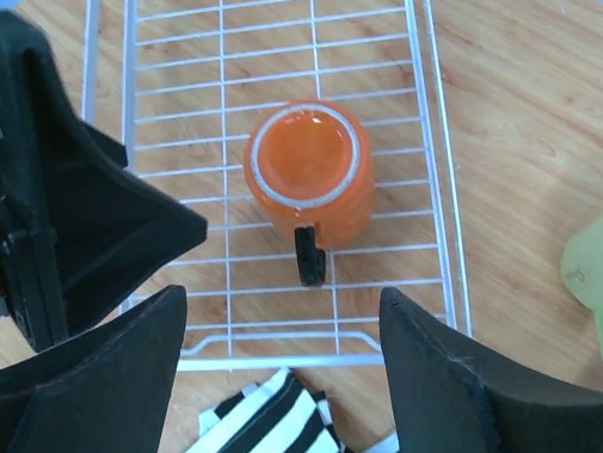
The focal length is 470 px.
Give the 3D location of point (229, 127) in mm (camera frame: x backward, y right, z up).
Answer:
(-456, -70, 97)

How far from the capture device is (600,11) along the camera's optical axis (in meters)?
0.426

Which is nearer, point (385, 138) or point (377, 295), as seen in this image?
point (377, 295)

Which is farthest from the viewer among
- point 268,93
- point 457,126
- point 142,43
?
point 142,43

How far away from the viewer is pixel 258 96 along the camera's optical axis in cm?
45.9

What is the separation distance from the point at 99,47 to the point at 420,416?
0.525 m

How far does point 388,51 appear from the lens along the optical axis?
0.448m

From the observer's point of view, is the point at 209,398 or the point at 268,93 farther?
the point at 268,93

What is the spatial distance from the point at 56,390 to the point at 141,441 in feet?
0.147

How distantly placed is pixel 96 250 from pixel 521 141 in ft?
1.222

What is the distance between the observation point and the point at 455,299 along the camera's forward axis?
0.388 m

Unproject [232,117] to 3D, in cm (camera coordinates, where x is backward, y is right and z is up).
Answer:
(-45.8, -6.8, 10.6)

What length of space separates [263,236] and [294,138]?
14.3 centimetres

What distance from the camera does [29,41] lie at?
0.346 feet

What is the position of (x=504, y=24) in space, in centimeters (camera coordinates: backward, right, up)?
(-43.7, 19.0, 18.9)

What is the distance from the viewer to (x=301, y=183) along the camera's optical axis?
11.61 inches

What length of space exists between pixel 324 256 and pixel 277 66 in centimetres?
22.0

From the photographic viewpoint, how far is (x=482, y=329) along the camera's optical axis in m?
0.379

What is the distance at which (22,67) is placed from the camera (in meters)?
0.108

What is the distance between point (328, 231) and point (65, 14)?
42.2cm

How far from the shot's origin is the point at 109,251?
0.166 metres

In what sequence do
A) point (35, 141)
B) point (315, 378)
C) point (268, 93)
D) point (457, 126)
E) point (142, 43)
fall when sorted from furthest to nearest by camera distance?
1. point (142, 43)
2. point (268, 93)
3. point (457, 126)
4. point (315, 378)
5. point (35, 141)

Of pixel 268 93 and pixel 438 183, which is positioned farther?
pixel 268 93
